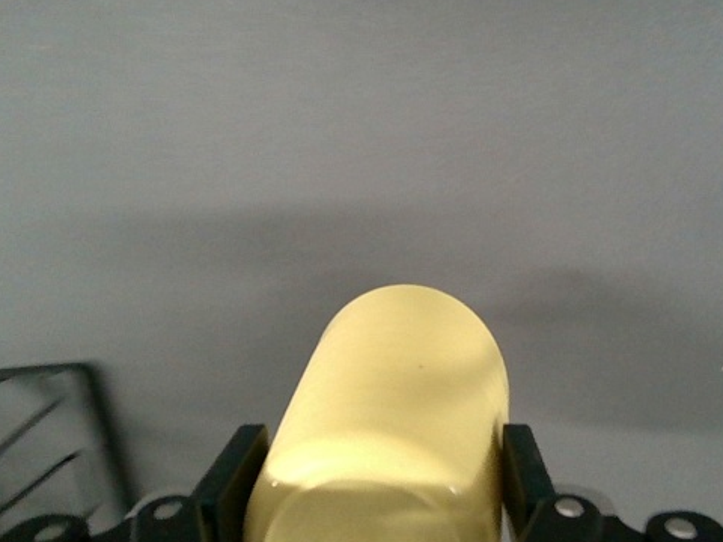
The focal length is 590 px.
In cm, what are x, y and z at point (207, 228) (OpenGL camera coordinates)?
(-8.3, 2.4, -32.4)

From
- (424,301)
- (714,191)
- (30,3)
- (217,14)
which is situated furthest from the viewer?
(30,3)

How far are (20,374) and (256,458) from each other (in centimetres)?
29.6

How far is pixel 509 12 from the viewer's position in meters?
0.253

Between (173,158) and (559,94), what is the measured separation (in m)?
0.200

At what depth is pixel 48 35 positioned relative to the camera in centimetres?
31.5

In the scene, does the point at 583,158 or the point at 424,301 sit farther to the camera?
the point at 583,158

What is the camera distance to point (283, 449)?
5.36 inches

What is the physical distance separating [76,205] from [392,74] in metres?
0.196

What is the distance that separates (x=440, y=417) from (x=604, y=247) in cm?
17.2

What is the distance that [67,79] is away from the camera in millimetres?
320

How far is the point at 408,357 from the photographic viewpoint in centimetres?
16.0

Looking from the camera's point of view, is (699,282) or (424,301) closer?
(424,301)

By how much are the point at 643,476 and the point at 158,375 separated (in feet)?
0.923

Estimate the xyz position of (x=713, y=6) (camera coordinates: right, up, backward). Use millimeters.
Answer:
(149, 112, -231)

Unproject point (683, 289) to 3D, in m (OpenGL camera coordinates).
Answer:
(0.154, -0.009, -0.267)

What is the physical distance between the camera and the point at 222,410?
0.357m

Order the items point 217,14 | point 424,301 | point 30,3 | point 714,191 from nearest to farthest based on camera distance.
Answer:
point 424,301 → point 714,191 → point 217,14 → point 30,3

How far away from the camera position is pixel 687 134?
0.247 meters

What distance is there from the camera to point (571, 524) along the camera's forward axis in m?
0.106

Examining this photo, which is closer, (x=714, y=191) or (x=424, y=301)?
(x=424, y=301)

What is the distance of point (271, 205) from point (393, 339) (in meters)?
0.158

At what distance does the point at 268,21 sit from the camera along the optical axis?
283mm
